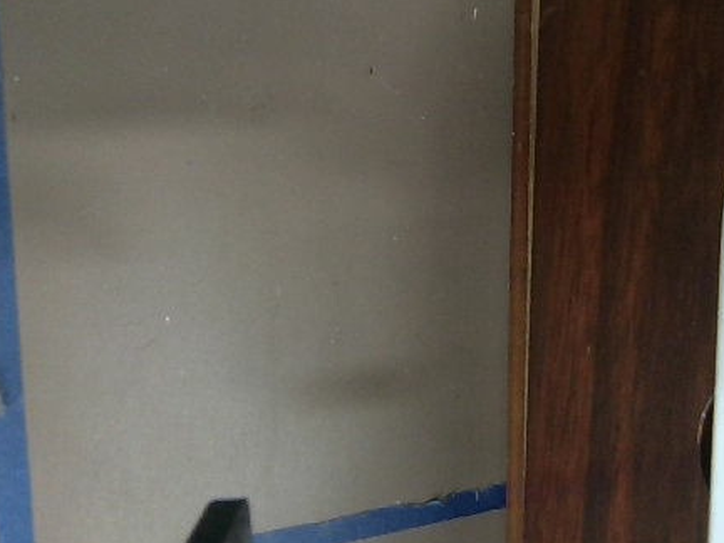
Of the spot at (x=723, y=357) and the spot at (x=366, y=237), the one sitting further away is the spot at (x=366, y=237).
